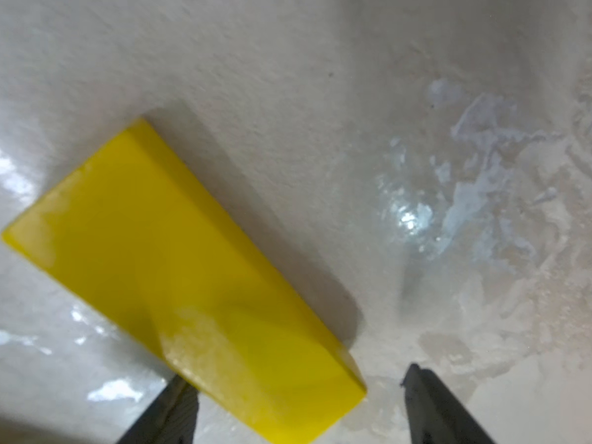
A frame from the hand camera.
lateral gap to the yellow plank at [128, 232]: 0.036 m left
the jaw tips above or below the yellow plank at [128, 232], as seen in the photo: below
